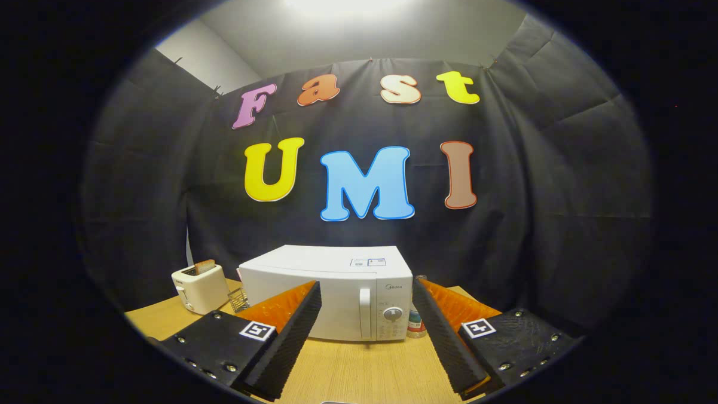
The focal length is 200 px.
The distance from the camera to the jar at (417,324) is 14.0 in.
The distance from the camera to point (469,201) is 26.0 in.
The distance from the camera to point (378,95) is 30.5 in.
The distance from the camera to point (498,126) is 26.3 in.
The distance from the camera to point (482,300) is 23.9 in.
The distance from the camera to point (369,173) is 28.8 in.
